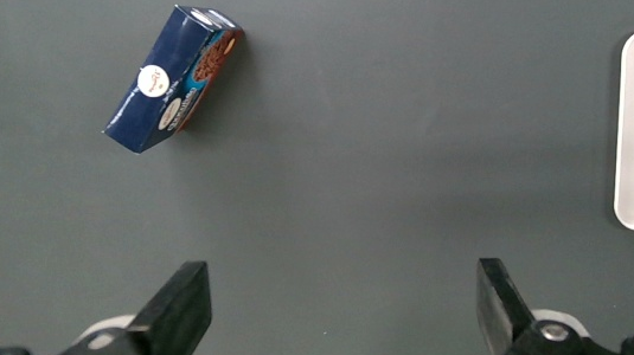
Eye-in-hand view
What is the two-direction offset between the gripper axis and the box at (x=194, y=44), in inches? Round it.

6 in left, 3 in up

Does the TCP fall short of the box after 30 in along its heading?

no

